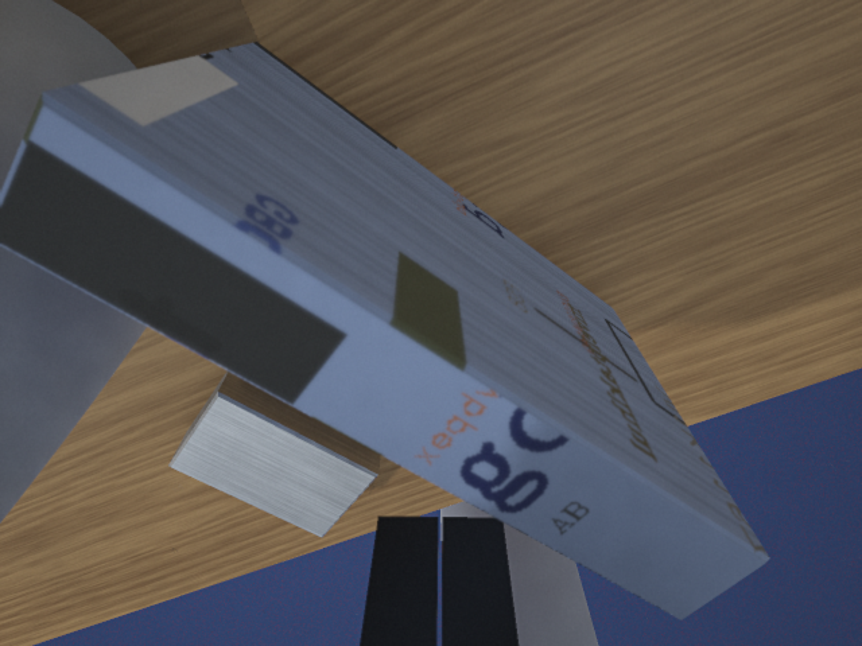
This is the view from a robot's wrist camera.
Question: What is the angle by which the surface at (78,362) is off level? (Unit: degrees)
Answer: 89°.

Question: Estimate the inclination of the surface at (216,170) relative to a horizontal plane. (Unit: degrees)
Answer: 90°.

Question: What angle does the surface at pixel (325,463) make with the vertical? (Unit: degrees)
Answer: 90°.

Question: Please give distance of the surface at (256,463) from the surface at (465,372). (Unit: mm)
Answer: 114 mm.

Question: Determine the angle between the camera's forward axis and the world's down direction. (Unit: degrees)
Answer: 29°.

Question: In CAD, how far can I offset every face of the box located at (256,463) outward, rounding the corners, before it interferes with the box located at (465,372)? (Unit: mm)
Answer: 58 mm.

